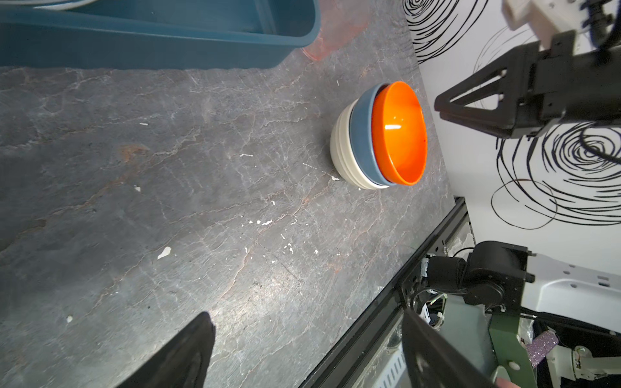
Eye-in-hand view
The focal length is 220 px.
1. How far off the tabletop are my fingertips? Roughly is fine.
6 inches
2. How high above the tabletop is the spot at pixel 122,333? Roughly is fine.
0 inches
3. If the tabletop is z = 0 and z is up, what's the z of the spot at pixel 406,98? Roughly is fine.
4 inches
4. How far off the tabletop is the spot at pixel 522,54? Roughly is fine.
8 inches
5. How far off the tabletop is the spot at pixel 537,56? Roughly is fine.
8 inches
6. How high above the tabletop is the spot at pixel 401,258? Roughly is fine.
0 inches
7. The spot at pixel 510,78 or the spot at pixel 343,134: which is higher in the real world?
The spot at pixel 510,78
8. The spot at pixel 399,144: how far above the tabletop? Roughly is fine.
3 inches
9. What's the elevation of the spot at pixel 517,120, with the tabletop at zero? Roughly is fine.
8 inches
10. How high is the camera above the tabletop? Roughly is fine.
9 inches
